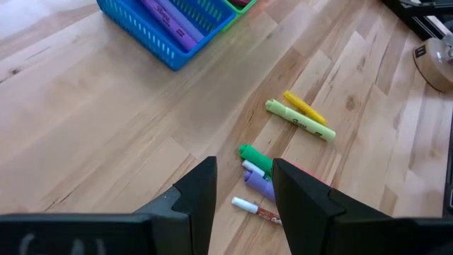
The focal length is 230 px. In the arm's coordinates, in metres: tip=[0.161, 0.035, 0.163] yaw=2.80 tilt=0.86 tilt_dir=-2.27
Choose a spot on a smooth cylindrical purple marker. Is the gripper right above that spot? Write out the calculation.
Smooth cylindrical purple marker: pixel (255, 181)
Where the gripper would land: (179, 208)
Error right in the image ≈ 0.088 m
Error up in the image ≈ 0.033 m
Image right, in the arm's axes = (cos(yaw), sin(yaw)) = (cos(2.80), sin(2.80)) = (-0.942, 0.335)
Image up, in the arm's axes = (-sin(yaw), cos(yaw)) = (-0.335, -0.942)
Move = error right × image right + error up × image up = 0.088 × (-0.942, 0.335) + 0.033 × (-0.335, -0.942) = (-0.094, -0.002) m
Target = tip + move = (0.161, 0.035) + (-0.094, -0.002) = (0.067, 0.033) m
Length of the move = √((-0.094)² + (-0.002)²) = 0.094 m
Lined up (within 0.02 m)? 0.094 ≥ 0.02, so no
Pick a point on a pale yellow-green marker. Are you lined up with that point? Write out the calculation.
Pale yellow-green marker: pixel (323, 132)
Where the gripper would land: (179, 208)
Error right in the image ≈ 0.204 m
Error up in the image ≈ 0.117 m
Image right, in the arm's axes = (cos(yaw), sin(yaw)) = (cos(2.80), sin(2.80)) = (-0.942, 0.335)
Image up, in the arm's axes = (-sin(yaw), cos(yaw)) = (-0.335, -0.942)
Move = error right × image right + error up × image up = 0.204 × (-0.942, 0.335) + 0.117 × (-0.335, -0.942) = (-0.231, -0.042) m
Target = tip + move = (0.161, 0.035) + (-0.231, -0.042) = (-0.070, -0.007) m
Length of the move = √((-0.231)² + (-0.042)²) = 0.235 m
Lined up (within 0.02 m)? 0.235 ≥ 0.02, so no
